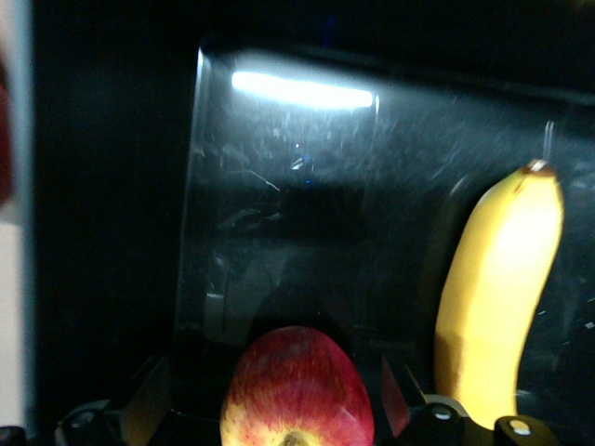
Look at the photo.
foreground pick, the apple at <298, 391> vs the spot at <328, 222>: the apple at <298, 391>
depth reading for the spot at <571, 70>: 14.5 centimeters
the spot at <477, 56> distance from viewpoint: 14.7 centimeters
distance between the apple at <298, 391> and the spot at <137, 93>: 13.2 centimeters
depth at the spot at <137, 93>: 12.7 centimeters
